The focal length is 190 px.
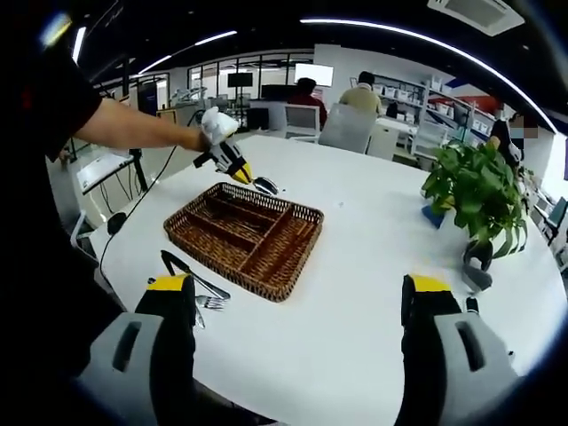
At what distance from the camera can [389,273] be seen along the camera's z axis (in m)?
0.392

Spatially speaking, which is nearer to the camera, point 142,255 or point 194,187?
point 142,255

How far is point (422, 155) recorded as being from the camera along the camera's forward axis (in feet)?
7.299

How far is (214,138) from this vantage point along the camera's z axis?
0.372 metres

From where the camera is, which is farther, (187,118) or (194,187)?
(187,118)

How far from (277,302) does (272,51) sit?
605.8 centimetres

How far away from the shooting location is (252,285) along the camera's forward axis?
0.324m

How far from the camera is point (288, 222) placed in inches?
20.03

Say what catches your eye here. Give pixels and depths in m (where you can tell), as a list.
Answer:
- potted green plant [479,191]
- white oval table [355,231]: 0.534 m
- spoon [264,185]: 0.460 m

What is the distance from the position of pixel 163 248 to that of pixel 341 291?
0.445m

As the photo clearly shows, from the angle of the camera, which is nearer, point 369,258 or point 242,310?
point 242,310

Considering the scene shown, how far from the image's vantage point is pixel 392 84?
142.10 inches

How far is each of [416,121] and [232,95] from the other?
5297mm

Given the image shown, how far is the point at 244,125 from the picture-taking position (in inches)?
171.63

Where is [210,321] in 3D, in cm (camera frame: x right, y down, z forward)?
(-15.1, 22.3, 26.4)

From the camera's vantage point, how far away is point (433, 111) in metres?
3.290

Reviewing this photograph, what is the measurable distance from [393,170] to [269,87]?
4.326m

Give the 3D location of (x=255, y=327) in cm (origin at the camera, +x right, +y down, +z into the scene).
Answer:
(-6.8, 22.7, 27.0)
